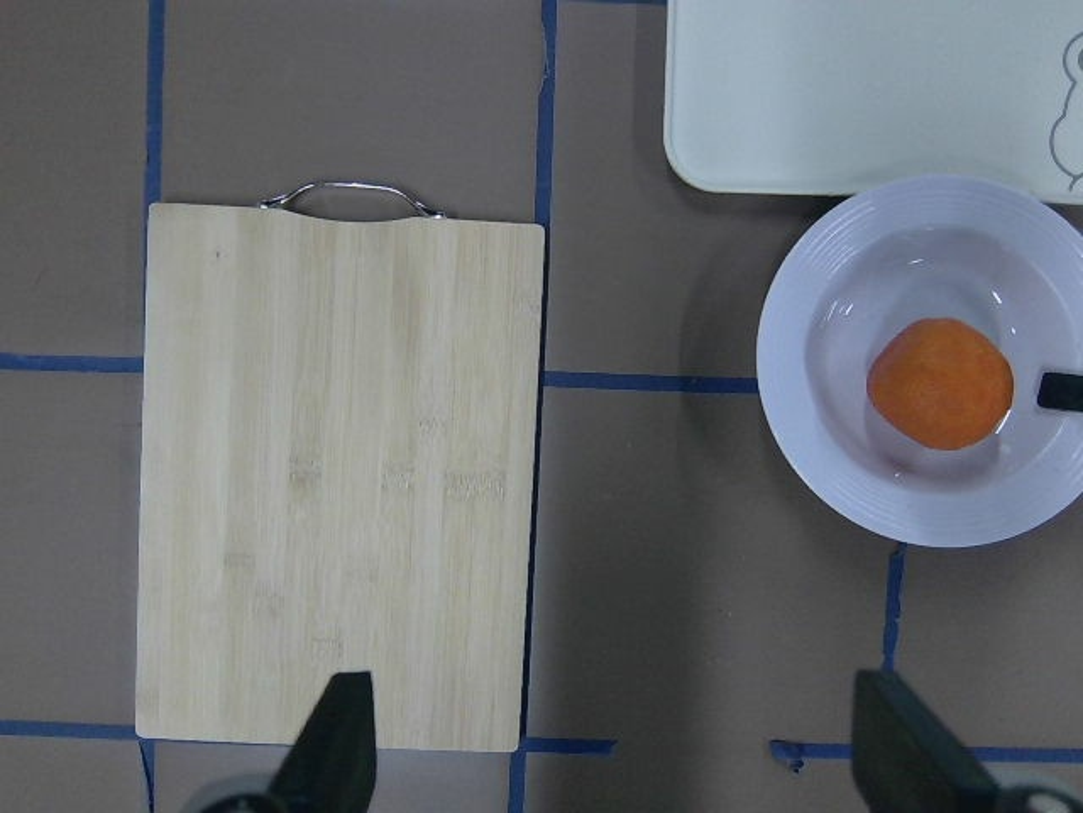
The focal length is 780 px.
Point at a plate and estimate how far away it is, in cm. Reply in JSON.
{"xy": [972, 249], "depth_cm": 48.0}
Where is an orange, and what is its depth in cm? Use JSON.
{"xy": [941, 385], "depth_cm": 45.0}
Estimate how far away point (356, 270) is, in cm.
47.7
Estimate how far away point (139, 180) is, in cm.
48.4
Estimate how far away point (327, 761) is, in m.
0.12
